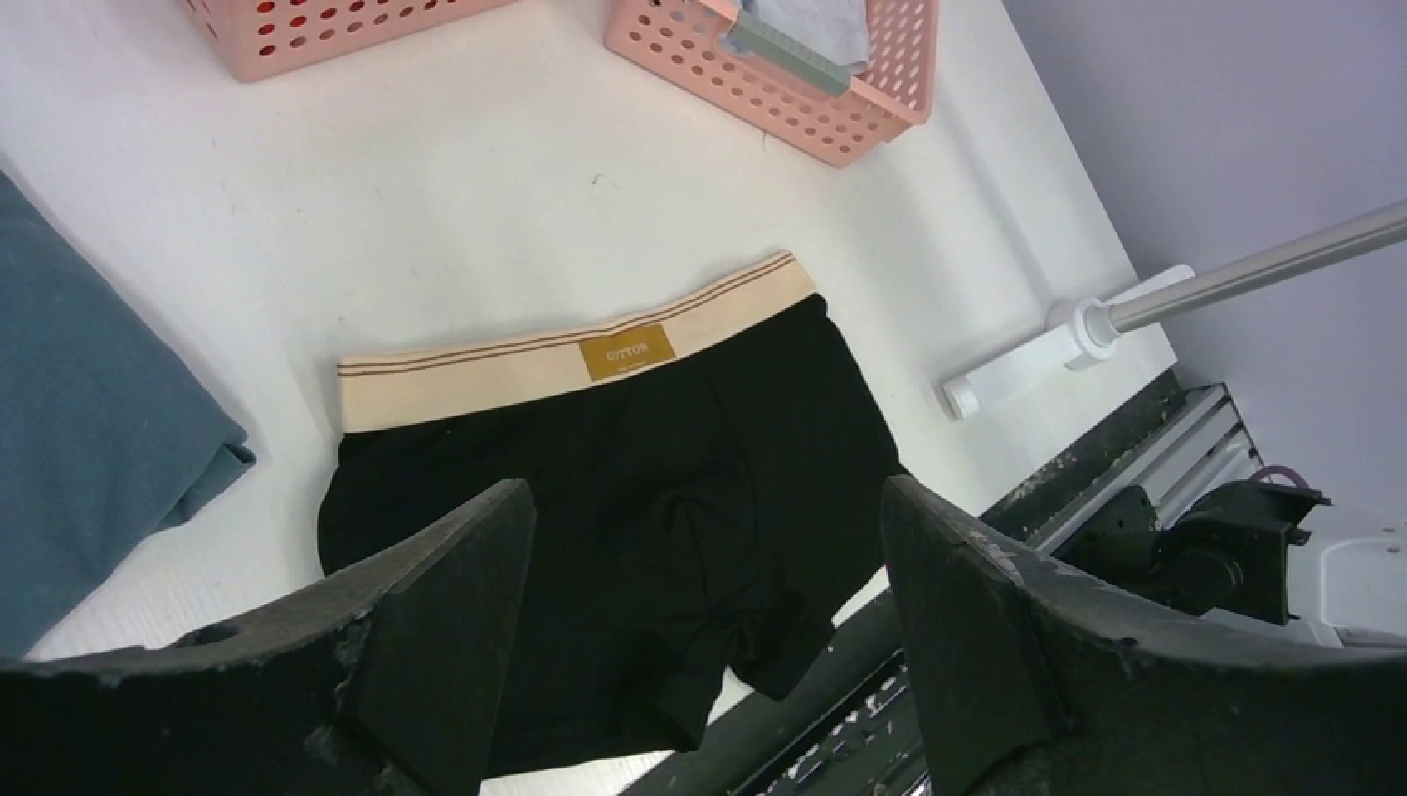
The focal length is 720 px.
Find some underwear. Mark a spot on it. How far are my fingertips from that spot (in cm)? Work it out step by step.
Where the fingertips would meet: at (705, 490), depth ≈ 14.9 cm
Underwear: at (681, 418), depth ≈ 40.9 cm
Ahead = object depth - fingertip depth = 40.9 - 14.9 = 26.0 cm
Right of the fingertips ≈ -1.7 cm
Down from the fingertips ≈ -0.8 cm
Straight-line distance = sqrt(ahead^2 + right^2 + down^2) = sqrt(26.0^2 + (-1.7)^2 + (-0.8)^2) = 26.1 cm
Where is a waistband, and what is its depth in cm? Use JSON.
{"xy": [407, 388], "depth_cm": 34.6}
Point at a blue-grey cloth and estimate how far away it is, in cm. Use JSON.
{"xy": [125, 448], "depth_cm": 27.0}
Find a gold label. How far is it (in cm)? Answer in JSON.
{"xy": [632, 349], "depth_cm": 40.7}
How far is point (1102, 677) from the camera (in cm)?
6.4
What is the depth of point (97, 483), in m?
0.27
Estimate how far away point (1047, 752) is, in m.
0.07
